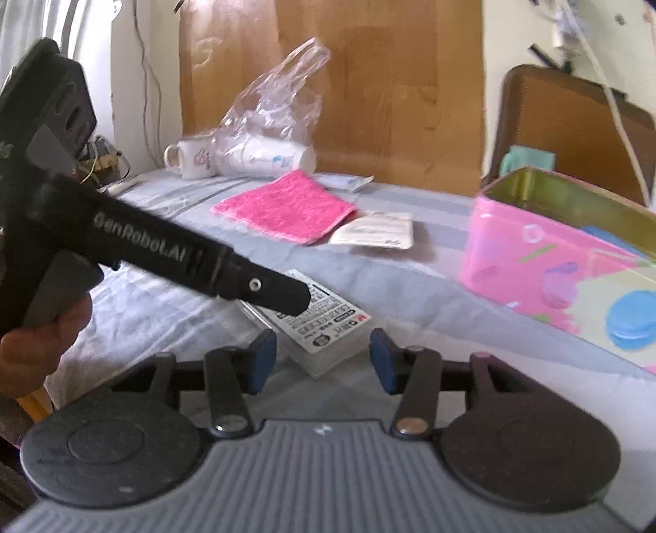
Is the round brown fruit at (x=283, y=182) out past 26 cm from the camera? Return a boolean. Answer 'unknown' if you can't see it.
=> unknown
Find a mug. Give the pixel, then the depth in centimeters. Answer 'unknown' if you can't see it.
=> (x=189, y=158), 56.4 cm
how far between the spot at pixel (x=397, y=134) and the spot at pixel (x=420, y=96)
Measure in centimeters.
=> Around 8.8 cm.
How far apart are the spot at pixel (x=181, y=301) and the spot at pixel (x=373, y=101) in real space, point to point, in centimeters?
=> Around 48.2 cm.
